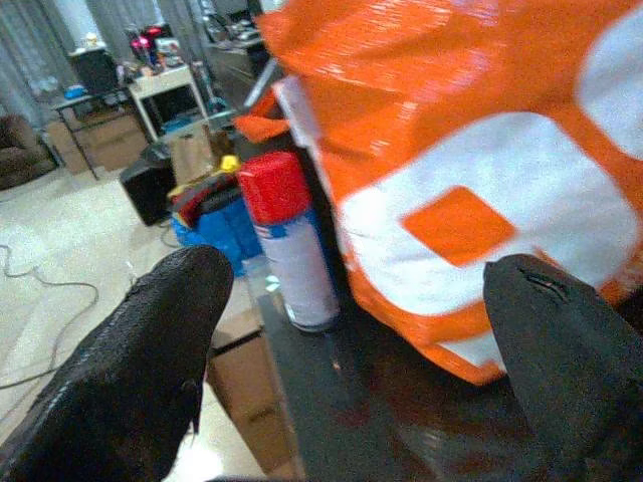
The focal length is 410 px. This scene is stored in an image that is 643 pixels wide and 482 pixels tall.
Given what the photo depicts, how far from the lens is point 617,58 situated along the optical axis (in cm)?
22.7

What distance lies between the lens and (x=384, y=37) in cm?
22.7

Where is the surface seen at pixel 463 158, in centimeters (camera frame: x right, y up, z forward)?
(8.4, 4.9, 24.5)

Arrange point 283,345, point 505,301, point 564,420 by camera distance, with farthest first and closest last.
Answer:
1. point 283,345
2. point 505,301
3. point 564,420

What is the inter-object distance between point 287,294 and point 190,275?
35.7 cm

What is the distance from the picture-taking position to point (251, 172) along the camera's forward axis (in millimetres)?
355

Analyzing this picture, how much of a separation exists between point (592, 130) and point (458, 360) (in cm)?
19.0

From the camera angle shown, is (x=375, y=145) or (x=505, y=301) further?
(x=375, y=145)

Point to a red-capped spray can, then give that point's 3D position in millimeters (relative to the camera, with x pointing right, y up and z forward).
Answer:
(292,247), at (-30, -7, 390)

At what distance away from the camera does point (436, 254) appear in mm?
277

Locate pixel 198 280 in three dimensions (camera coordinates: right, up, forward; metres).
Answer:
(-0.026, -0.008, 0.084)

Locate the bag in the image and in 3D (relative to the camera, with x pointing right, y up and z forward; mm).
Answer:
[473,181], at (92, 36, 252)

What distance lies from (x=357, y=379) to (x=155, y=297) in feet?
1.128

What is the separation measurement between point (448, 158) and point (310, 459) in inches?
10.41

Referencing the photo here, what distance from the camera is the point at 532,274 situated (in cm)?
8.2

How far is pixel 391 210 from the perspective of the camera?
0.270 m

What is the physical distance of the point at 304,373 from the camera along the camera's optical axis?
0.412 m

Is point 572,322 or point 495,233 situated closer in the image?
point 572,322

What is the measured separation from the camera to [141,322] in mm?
66
